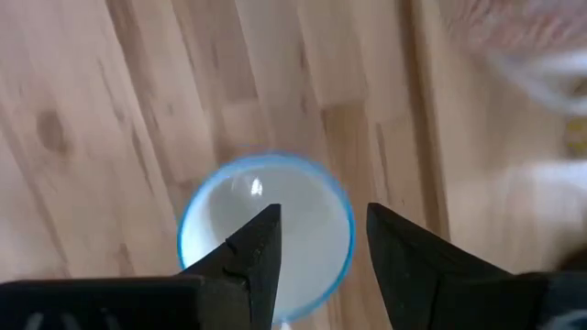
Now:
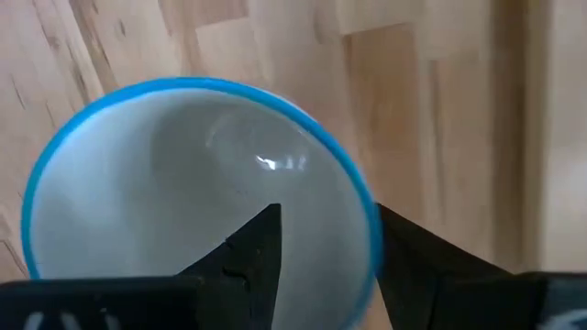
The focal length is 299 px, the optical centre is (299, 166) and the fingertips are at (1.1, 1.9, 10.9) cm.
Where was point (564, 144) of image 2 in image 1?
[458, 179]
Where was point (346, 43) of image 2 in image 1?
[322, 113]
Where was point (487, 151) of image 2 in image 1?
[417, 180]
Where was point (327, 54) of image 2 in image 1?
[310, 120]
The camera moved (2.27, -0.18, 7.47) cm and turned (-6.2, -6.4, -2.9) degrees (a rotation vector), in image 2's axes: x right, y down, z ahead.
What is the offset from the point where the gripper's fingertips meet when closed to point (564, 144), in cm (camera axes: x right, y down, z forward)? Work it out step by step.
Same point in image 1: (458, 179)
Lens distortion: small
Corrected for the turn = (458, 179) rotated by (6.2, 6.4, 2.9) degrees = (504, 156)
Disparity in x = 504 - 564 = -60 px
Pixels from centre = 504 - 299 = 205 px
Depth = (focal length * move right - pixels from centre * move ahead) / disparity = (299 * 2.27 - 205 * 7.47) / (-60) = (678.73 - 1531.35) / (-60) = -852.62 / (-60) = 14.2 cm
Right of the camera: about 12.8 cm
Down from the camera: about -1.1 cm
Offset = (right, down, depth) - fingertips = (12.8, -1.1, 14.2) - (1.1, 1.9, 10.9) = (11.7, -3.0, 3.3) cm
Between the fingers? no
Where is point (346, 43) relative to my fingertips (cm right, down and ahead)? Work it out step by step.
Same point in image 1: (322, 113)
Lens distortion: small
Corrected for the turn = (322, 113) rotated by (6.2, 6.4, 2.9) degrees = (361, 80)
Disparity in y = 80 - 43 = 37 px
Pixels from centre = 80 - 166 = -86 px
Depth = (focal length * move down - pixels from centre * move ahead) / disparity = (299 * (-0.18) - (-86) * 7.47) / 37 = (-53.82 - (-642.42)) / 37 = 588.6 / 37 = 15.9 cm
Right of the camera = (x - centre x) * depth / focal length = (346 - 299) * 15.9 / 299 = 2.5 cm
Down from the camera = (y - centre y) * depth / focal length = (43 - 166) * 15.9 / 299 = -6.5 cm
Offset = (right, down, depth) - fingertips = (2.5, -6.5, 15.9) - (1.1, 1.9, 10.9) = (1.4, -8.4, 5.0) cm
Between the fingers? no
